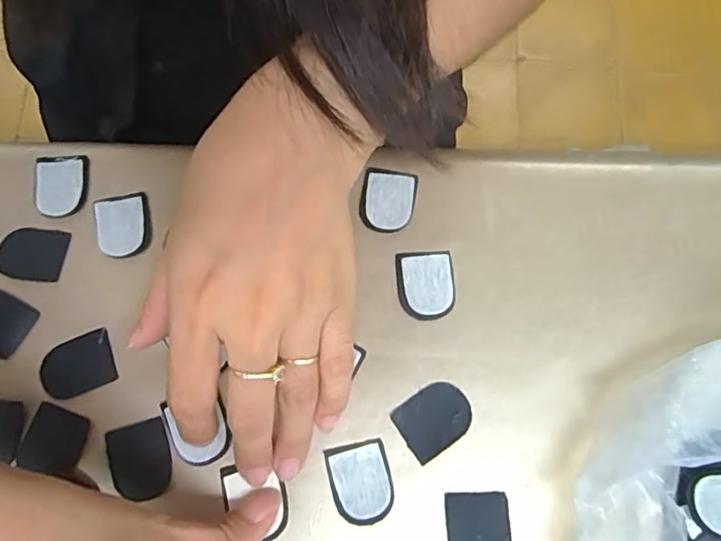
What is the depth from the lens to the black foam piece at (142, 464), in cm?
25.4
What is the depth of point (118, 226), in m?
0.283
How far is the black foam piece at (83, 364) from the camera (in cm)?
26.7
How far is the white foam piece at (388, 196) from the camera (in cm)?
28.6
